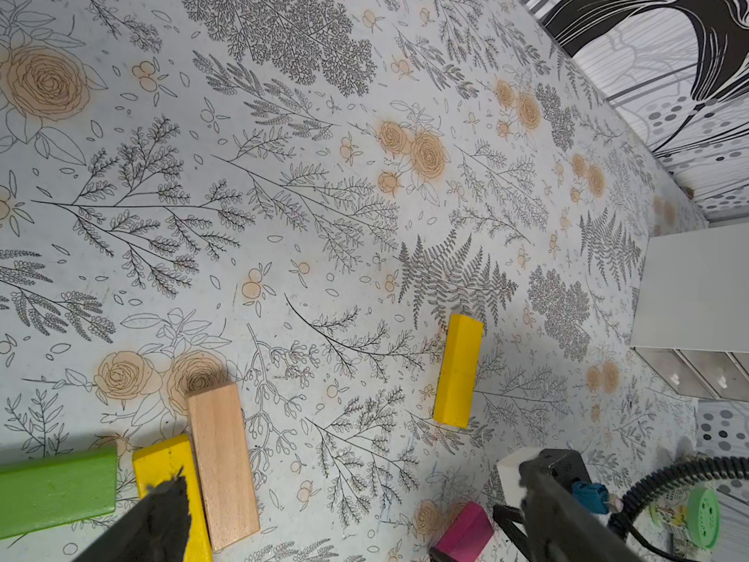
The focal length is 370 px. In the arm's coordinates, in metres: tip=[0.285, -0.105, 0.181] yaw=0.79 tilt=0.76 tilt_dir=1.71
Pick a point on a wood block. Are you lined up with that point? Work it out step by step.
Wood block: at (214, 408)
Going straight down, the gripper lands at: (219, 397)
Offset right in the picture: about -0.003 m
Offset up in the picture: about -0.006 m
Picture right, in the arm's axes = (cos(yaw), sin(yaw)) = (cos(0.79), sin(0.79)) = (0.704, 0.710)
Picture up, in the arm's axes = (-sin(yaw), cos(yaw)) = (-0.710, 0.704)
Move = offset right * picture right + offset up * picture up = -0.003 * (0.704, 0.710) + (-0.006) * (-0.710, 0.704) = (0.002, -0.006) m
New position = tip + move = (0.285, -0.105) + (0.002, -0.006) = (0.287, -0.111) m
Length of the move = sqrt(0.002^2 + (-0.006)^2) = 0.006 m
Lined up (within 0.02 m)? 0.006 < 0.02, so yes
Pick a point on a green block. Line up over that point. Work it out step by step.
Green block: at (29, 495)
Going straight down, the gripper lands at: (219, 397)
Offset right in the picture: about -0.089 m
Offset up in the picture: about -0.036 m
Picture right, in the arm's axes = (cos(yaw), sin(yaw)) = (cos(0.79), sin(0.79)) = (0.704, 0.710)
Picture up, in the arm's axes = (-sin(yaw), cos(yaw)) = (-0.710, 0.704)
Move = offset right * picture right + offset up * picture up = -0.089 * (0.704, 0.710) + (-0.036) * (-0.710, 0.704) = (-0.037, -0.089) m
New position = tip + move = (0.285, -0.105) + (-0.037, -0.089) = (0.248, -0.194) m
Length of the move = sqrt((-0.037)^2 + (-0.089)^2) = 0.096 m
Lined up already (within 0.02 m)? 0.096 >= 0.02, so no
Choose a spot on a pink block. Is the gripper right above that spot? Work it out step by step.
Pink block: at (469, 535)
Going straight down, the gripper lands at: (219, 397)
Offset right in the picture: about 0.214 m
Offset up in the picture: about -0.127 m
Picture right, in the arm's axes = (cos(yaw), sin(yaw)) = (cos(0.79), sin(0.79)) = (0.704, 0.710)
Picture up, in the arm's axes = (-sin(yaw), cos(yaw)) = (-0.710, 0.704)
Move = offset right * picture right + offset up * picture up = 0.214 * (0.704, 0.710) + (-0.127) * (-0.710, 0.704) = (0.241, 0.063) m
New position = tip + move = (0.285, -0.105) + (0.241, 0.063) = (0.526, -0.042) m
Length of the move = sqrt(0.241^2 + 0.063^2) = 0.249 m
Lined up (within 0.02 m)? 0.249 >= 0.02, so no
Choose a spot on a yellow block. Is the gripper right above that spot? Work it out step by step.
Yellow block: at (465, 329)
Going straight down, the gripper lands at: (219, 397)
Offset right in the picture: about 0.212 m
Offset up in the picture: about 0.039 m
Picture right, in the arm's axes = (cos(yaw), sin(yaw)) = (cos(0.79), sin(0.79)) = (0.704, 0.710)
Picture up, in the arm's axes = (-sin(yaw), cos(yaw)) = (-0.710, 0.704)
Move = offset right * picture right + offset up * picture up = 0.212 * (0.704, 0.710) + 0.039 * (-0.710, 0.704) = (0.122, 0.178) m
New position = tip + move = (0.285, -0.105) + (0.122, 0.178) = (0.407, 0.073) m
Length of the move = sqrt(0.122^2 + 0.178^2) = 0.216 m
Lined up (within 0.02 m)? 0.216 >= 0.02, so no
